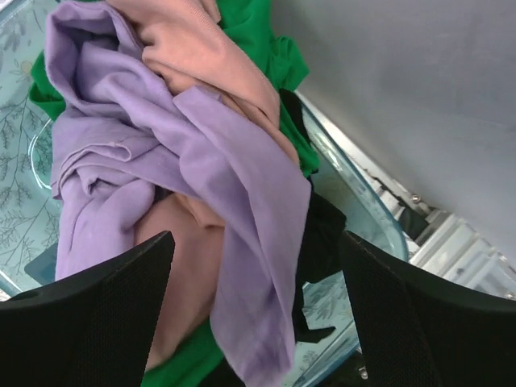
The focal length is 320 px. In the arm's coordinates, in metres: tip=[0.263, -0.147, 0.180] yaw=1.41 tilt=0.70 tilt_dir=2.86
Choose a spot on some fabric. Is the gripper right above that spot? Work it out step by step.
Fabric: pixel (189, 145)
Spot straight below the gripper: (254, 235)
Error right in the picture ≈ -0.031 m
Error up in the picture ≈ 0.043 m
Picture right, in the arm's axes = (cos(yaw), sin(yaw)) = (cos(1.41), sin(1.41)) = (0.160, 0.987)
Picture up, in the arm's axes = (-sin(yaw), cos(yaw)) = (-0.987, 0.160)
Move = error right · picture right + error up · picture up = -0.031 · (0.160, 0.987) + 0.043 · (-0.987, 0.160) = (-0.047, -0.024) m
New position = tip + move = (0.263, -0.147) + (-0.047, -0.024) = (0.216, -0.171) m
Length of the move = √((-0.047)² + (-0.024)²) = 0.053 m
Lined up (within 0.02 m)? 0.053 ≥ 0.02, so no
